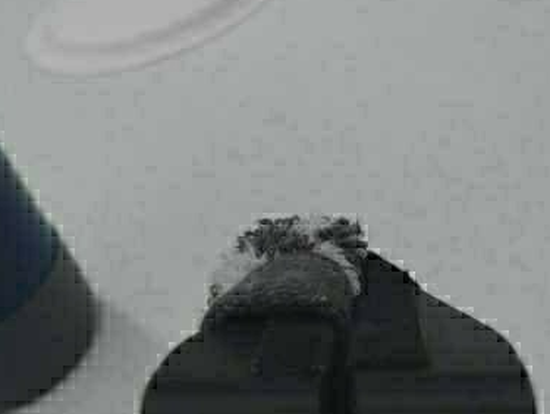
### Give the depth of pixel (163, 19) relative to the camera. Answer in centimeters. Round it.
Around 68 cm

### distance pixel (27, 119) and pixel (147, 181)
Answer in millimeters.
Around 144 mm

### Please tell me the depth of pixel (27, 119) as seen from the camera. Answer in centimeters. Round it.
Around 63 cm

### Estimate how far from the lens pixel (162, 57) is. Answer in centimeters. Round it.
Around 64 cm

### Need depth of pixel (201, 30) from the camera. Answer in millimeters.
Around 651 mm

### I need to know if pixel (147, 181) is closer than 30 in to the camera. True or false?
True

